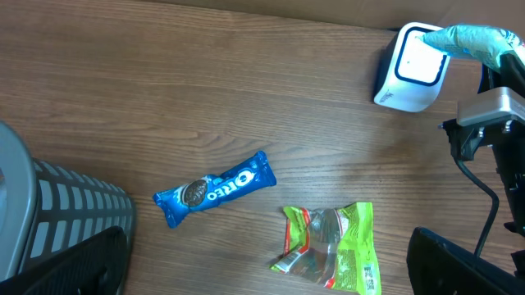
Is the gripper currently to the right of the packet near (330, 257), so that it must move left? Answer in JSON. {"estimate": false}
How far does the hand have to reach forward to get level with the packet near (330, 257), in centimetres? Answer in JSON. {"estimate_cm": 20.7}
